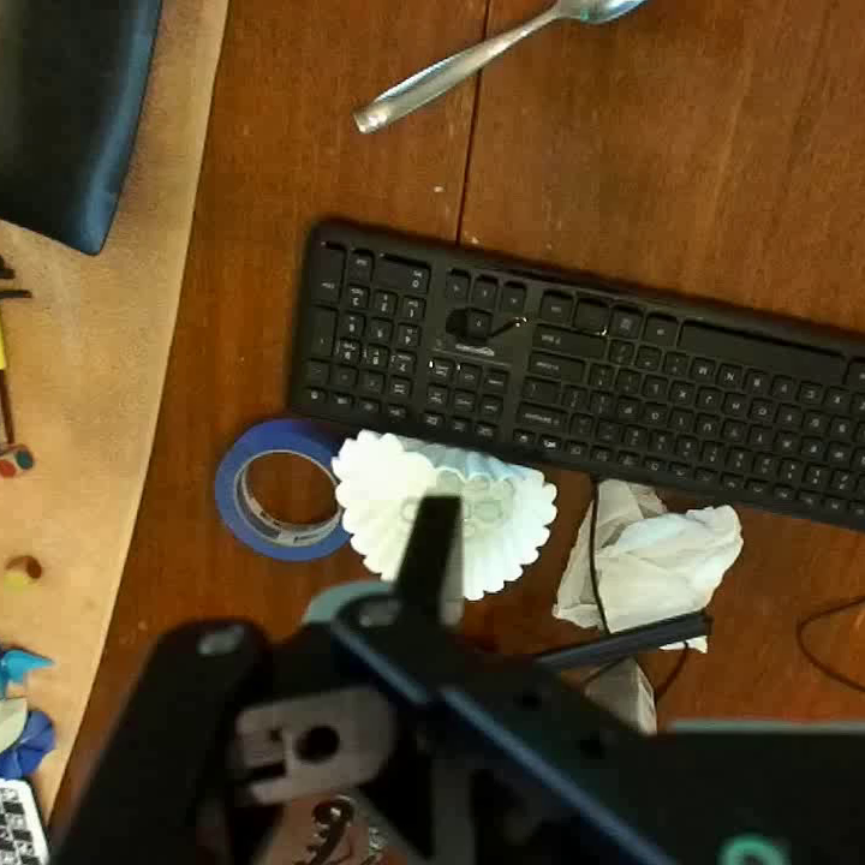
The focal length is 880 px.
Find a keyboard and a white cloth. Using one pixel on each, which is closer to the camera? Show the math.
Keyboard: pixel (471, 350), depth ≈ 59.6 cm
White cloth: pixel (669, 554), depth ≈ 66.0 cm
Compare the depths: 59.6 < 66.0
Closer to the camera: keyboard
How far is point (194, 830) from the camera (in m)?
0.080
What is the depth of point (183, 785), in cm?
8.5
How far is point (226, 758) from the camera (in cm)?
9.2
